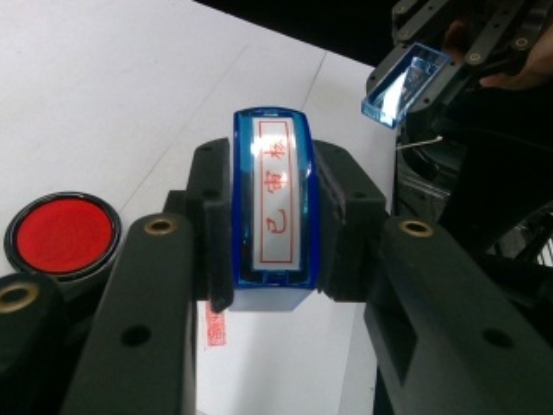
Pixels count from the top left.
**From this vantage point, how far off is the blue stamp at column 273, row 208 (millimeters)?**
89 mm

**Do you think the surface at column 358, row 319 or the surface at column 95, row 263 is closer to the camera?**
The surface at column 95, row 263

**Figure out whether the surface at column 147, row 280 or the surface at column 253, row 78 is nearer the camera.**
The surface at column 147, row 280

**How far off is the surface at column 538, row 28 from whoever took this picture (millimeters)?**
208 mm

**Depth reading at the surface at column 170, row 90 (millimeters)?**
362 mm

**Straight-line distance, the surface at column 538, row 28 to the blue stamp at column 273, row 208 (millimeters)?**
203 mm

**Checking: how far is the surface at column 489, row 331 from my camera right now (millimeters)?**
57 mm

